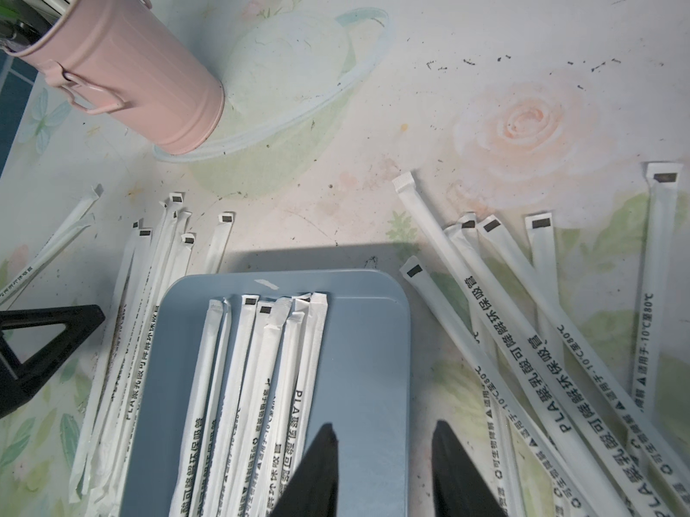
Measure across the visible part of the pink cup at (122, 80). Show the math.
Actual size ≈ 9.1 cm
Endpoints: (94, 114), (166, 28)
Apparent size = √((166 − 94)² + (114 − 28)²) = 112 px
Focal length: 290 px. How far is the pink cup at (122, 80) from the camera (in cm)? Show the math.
Distance from the camera = focal length × actual size ÷ apparent size = 290 × 9.1 ÷ 112 = 23.6 cm
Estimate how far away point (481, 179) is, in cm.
20.8
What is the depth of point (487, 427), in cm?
17.4
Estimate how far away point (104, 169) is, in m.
0.345
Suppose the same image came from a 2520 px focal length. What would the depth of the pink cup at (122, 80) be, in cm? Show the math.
Distance from the camera = focal length × actual size ÷ apparent size = 2520 × 9.1 ÷ 112 = 204.8 cm
